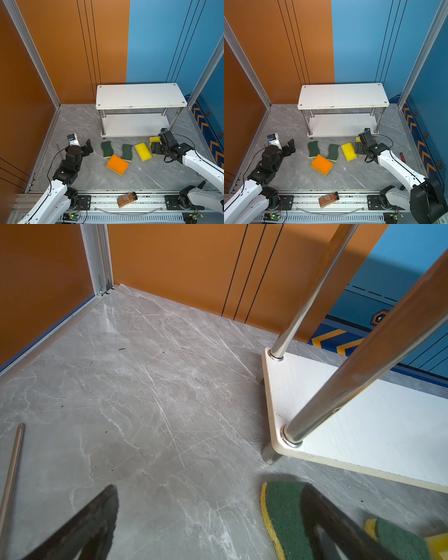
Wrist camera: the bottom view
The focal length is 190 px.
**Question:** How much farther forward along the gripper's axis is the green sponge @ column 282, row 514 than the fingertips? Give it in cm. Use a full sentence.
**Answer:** Along where the gripper points, the separation between its tips and the green sponge @ column 282, row 514 is 7.5 cm.

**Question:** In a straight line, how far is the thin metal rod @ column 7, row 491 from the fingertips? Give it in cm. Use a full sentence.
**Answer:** From the fingertips, the distance to the thin metal rod @ column 7, row 491 comes to 24.0 cm.

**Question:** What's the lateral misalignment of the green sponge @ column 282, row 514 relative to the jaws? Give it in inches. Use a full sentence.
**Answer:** The lateral offset of the green sponge @ column 282, row 514 from the gripper fingertips is 3.5 in to the right.

